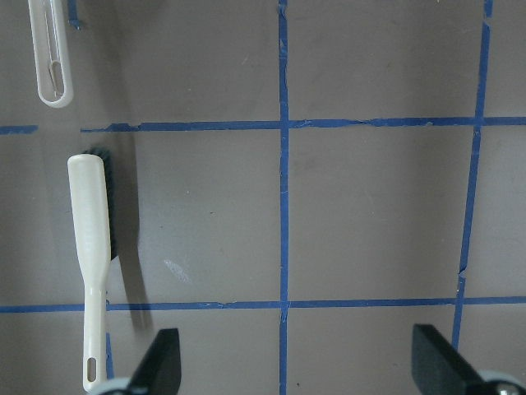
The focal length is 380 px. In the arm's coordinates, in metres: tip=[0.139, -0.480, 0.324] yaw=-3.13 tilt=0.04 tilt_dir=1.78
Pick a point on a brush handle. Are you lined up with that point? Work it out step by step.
Brush handle: pixel (94, 361)
Spot straight below the gripper: (273, 205)
Error right in the image ≈ -0.214 m
Error up in the image ≈ -0.167 m
Image right, in the arm's axes = (cos(yaw), sin(yaw)) = (cos(-3.13), sin(-3.13)) = (-1.000, -0.012)
Image up, in the arm's axes = (-sin(yaw), cos(yaw)) = (0.012, -1.000)
Move = error right * image right + error up * image up = -0.214 * (-1.000, -0.012) + (-0.167) * (0.012, -1.000) = (0.212, 0.170) m
New position = tip + move = (0.139, -0.480) + (0.212, 0.170) = (0.351, -0.310) m
Distance to move = sqrt(0.212^2 + 0.170^2) = 0.272 m
Lined up (within 0.02 m)? 0.272 >= 0.02, so no
